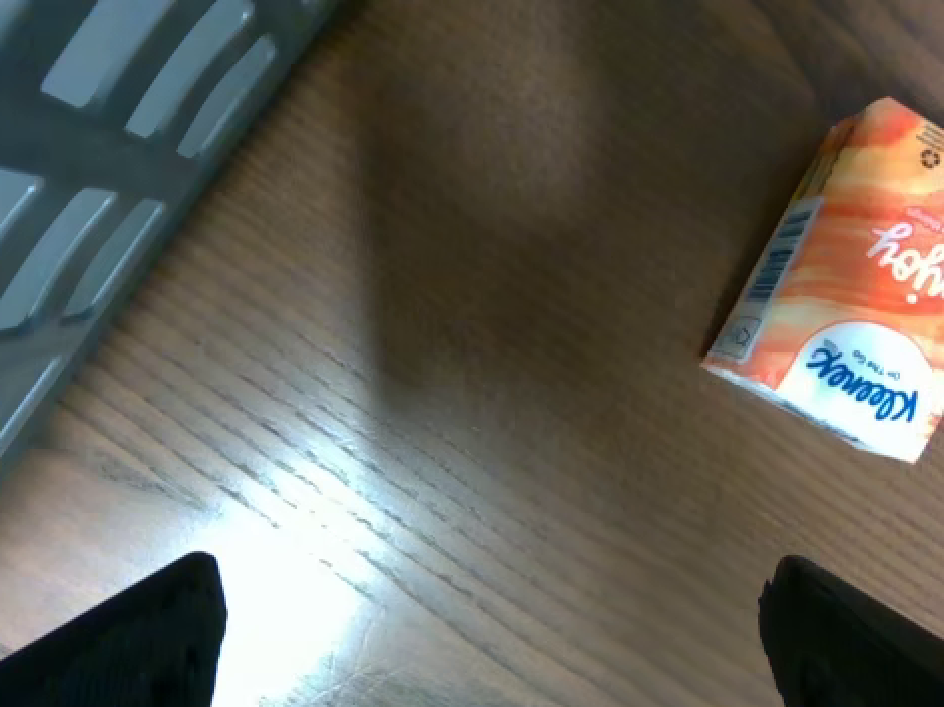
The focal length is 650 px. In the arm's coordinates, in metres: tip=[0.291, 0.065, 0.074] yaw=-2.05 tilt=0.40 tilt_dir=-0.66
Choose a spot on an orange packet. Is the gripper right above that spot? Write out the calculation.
Orange packet: at (912, 223)
Where the gripper would land: (459, 463)
Offset right in the image ~ 0.105 m
Offset up in the image ~ 0.064 m
Image right, in the arm's axes = (cos(yaw), sin(yaw)) = (cos(-2.05), sin(-2.05)) = (-0.461, -0.887)
Image up, in the arm's axes = (-sin(yaw), cos(yaw)) = (0.887, -0.461)
Move = offset right * image right + offset up * image up = 0.105 * (-0.461, -0.887) + 0.064 * (0.887, -0.461) = (0.008, -0.123) m
Goal = tip + move = (0.291, 0.065) + (0.008, -0.123) = (0.299, -0.058) m
Length of the move = sqrt(0.008**2 + (-0.123)**2) = 0.123 m
Lined up (within 0.02 m)? 0.123 >= 0.02, so no
